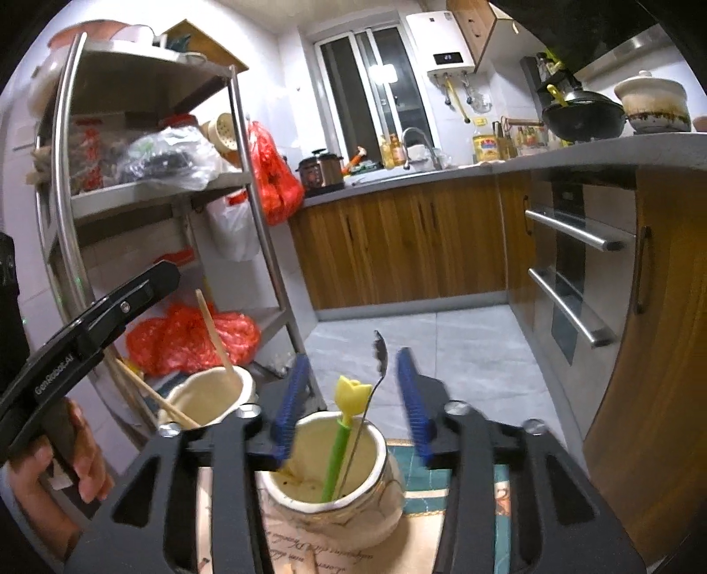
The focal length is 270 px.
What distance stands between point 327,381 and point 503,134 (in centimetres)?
176.5

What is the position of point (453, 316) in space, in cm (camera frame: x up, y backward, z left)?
(-13.6, -144.4, -55.2)

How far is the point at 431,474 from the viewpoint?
0.634 ft

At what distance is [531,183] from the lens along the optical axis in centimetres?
72.2

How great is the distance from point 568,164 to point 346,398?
2.107 feet

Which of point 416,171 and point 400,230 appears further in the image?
point 416,171

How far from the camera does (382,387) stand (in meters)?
1.063

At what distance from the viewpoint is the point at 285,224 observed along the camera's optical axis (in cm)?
152.6

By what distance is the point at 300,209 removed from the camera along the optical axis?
150.8 centimetres

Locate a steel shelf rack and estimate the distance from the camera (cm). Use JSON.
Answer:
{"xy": [268, 247], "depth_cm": 76.1}

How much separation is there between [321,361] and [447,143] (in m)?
1.629

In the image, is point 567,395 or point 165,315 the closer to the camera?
point 567,395

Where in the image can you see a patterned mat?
[442,481]

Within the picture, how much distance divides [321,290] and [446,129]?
1411 millimetres

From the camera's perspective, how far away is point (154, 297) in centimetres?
11.8

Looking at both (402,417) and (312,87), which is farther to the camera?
(312,87)

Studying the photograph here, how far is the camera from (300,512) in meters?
0.108

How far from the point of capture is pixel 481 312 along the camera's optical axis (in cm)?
139.5

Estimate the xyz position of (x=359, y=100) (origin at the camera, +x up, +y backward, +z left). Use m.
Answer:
(1.497, -1.753, -0.043)

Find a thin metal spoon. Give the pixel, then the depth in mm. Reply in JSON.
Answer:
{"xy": [369, 397], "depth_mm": 162}
